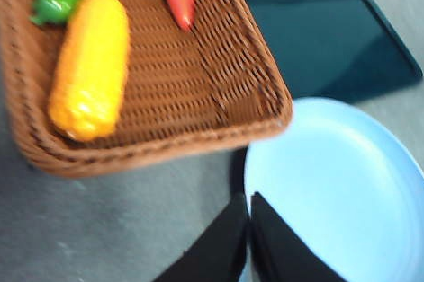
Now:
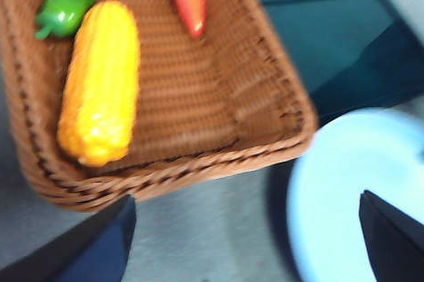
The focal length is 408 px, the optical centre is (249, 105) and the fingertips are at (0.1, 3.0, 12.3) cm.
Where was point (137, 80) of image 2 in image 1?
[126, 65]
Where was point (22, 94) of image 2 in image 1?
[18, 71]
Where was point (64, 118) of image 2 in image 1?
[54, 93]
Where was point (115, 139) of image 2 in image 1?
[102, 116]
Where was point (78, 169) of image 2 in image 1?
[66, 142]
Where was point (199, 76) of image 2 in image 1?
[186, 66]
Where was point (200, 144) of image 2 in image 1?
[184, 125]
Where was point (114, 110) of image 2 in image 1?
[102, 90]
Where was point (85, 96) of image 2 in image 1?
[74, 75]
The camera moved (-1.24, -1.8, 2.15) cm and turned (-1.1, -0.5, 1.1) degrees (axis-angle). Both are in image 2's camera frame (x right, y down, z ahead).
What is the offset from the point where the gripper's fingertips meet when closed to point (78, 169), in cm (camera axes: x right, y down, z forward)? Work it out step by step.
Match in image 1: (66, 142)
Lens distortion: small
Without the rotation = (66, 142) rotated by (1.1, 0.5, -1.1) degrees = (71, 137)
Parallax in y = 137 - 169 = -32 px
Pixels from centre = 137 - 105 = 32 px
Depth = (focal length * move down - pixels from centre * move ahead) / parallax = (408 * (-1.8) - 32 * 2.15) / (-32) = (-734.4 - 68.8) / (-32) = -803.2 / (-32) = 25.1 cm
Right of the camera = (x - centre x) * depth / focal length = (78 - 249) * 25.1 / 408 = -10.5 cm
Down from the camera = (y - centre y) * depth / focal length = (169 - 105) * 25.1 / 408 = 3.9 cm
From the fingertips = (right, down, depth) - fingertips = (-10.5, 3.9, 25.1) - (0.1, 3.0, 12.3) = (-10.6, 0.9, 12.8) cm
Between the fingers? no
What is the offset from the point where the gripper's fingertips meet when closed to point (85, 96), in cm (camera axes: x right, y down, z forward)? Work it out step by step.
Match in image 1: (74, 75)
Lens distortion: small
Without the rotation = (74, 75) rotated by (1.1, 0.5, -1.1) degrees = (77, 71)
Parallax in y = 71 - 96 = -25 px
Pixels from centre = 71 - 105 = -34 px
Depth = (focal length * move down - pixels from centre * move ahead) / parallax = (408 * (-1.8) - (-34) * 2.15) / (-25) = (-734.4 - (-73.1)) / (-25) = -661.3 / (-25) = 26.5 cm
Right of the camera = (x - centre x) * depth / focal length = (85 - 249) * 26.5 / 408 = -10.7 cm
Down from the camera = (y - centre y) * depth / focal length = (96 - 105) * 26.5 / 408 = -0.6 cm
From the fingertips = (right, down, depth) - fingertips = (-10.7, -0.6, 26.5) - (0.1, 3.0, 12.3) = (-10.8, -3.6, 14.2) cm
Between the fingers? no
